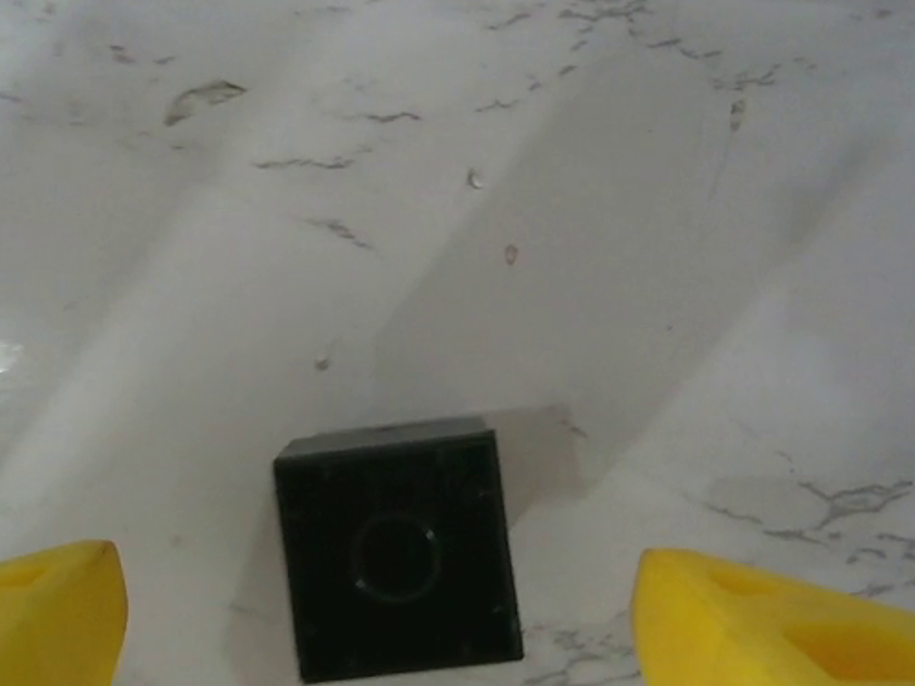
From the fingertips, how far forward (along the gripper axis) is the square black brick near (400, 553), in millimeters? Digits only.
8
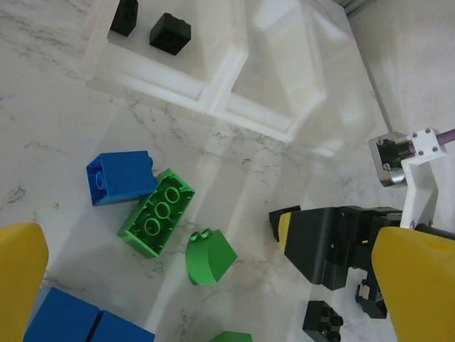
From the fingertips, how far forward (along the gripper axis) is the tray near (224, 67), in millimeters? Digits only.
222
